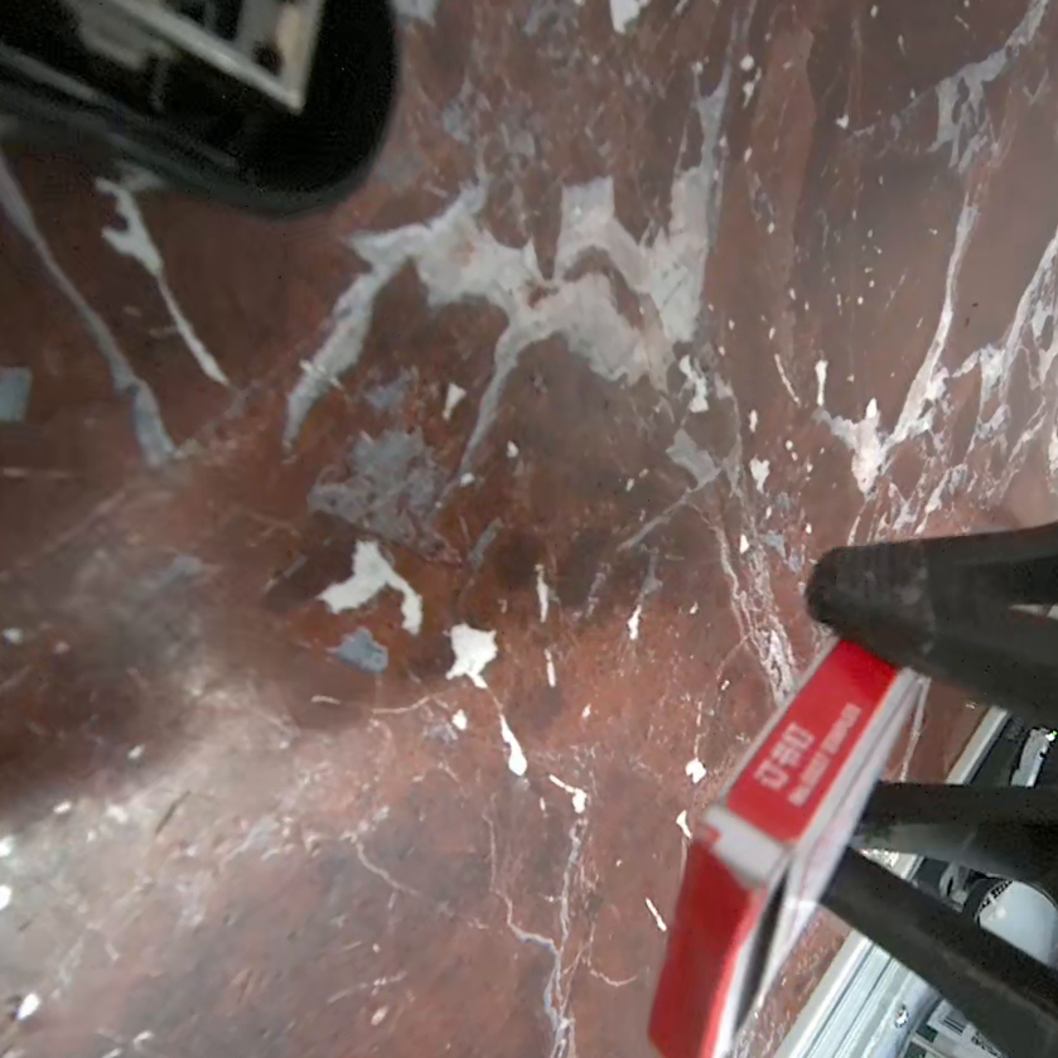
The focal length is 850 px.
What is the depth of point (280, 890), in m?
0.12
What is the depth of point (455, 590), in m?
0.13
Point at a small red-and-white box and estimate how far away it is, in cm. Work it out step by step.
Pixel: (771, 839)
Edge pixels: (662, 1054), (864, 649)
Apparent span = √((864 - 662)² + (1054 - 649)²) = 453 px
Physical span ≈ 5.5 cm
Distance from the camera = focal length × physical span / apparent span = 850 × 5.5 / 453 = 10.3 cm
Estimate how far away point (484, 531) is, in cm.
13.5
